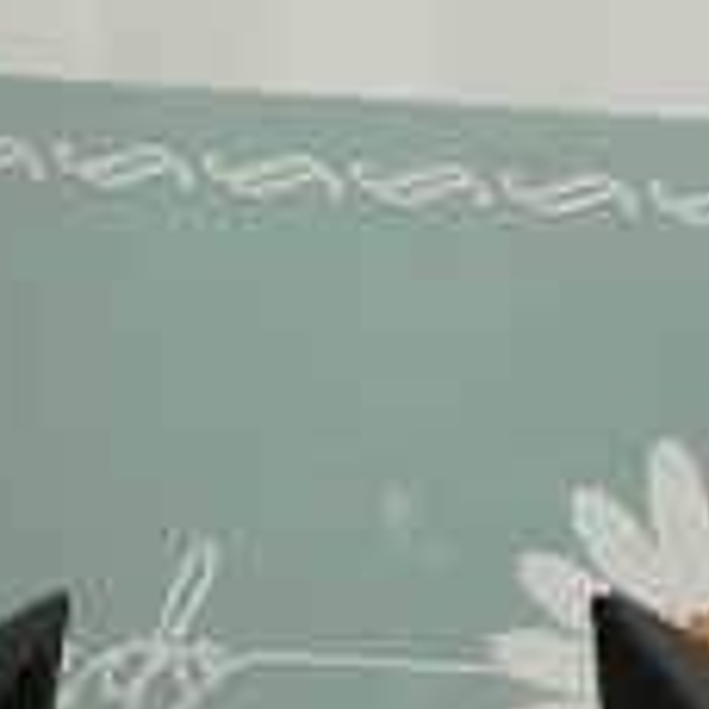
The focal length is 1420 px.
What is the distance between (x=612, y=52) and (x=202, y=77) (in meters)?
0.097

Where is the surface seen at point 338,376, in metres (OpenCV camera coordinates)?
(-0.004, 0.005, 0.345)

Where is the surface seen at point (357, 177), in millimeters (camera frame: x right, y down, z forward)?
(1, -42, 341)

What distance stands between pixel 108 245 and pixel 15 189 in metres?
0.026

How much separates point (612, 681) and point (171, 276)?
186mm

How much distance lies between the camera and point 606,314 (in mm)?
343

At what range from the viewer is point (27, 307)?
1.130 feet

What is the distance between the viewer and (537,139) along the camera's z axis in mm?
340

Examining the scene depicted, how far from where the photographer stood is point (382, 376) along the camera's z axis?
0.345 metres

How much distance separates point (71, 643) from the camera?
1.153ft

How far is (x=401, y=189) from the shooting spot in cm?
34.1

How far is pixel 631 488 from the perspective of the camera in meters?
0.346

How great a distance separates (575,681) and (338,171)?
5.39 inches

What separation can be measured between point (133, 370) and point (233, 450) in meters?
0.031

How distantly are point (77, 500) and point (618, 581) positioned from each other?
0.134 m

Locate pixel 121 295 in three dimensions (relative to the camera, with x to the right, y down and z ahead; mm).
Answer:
(-56, -14, 344)

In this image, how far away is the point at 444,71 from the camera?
1.110 feet

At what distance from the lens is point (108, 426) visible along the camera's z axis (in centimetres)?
34.7
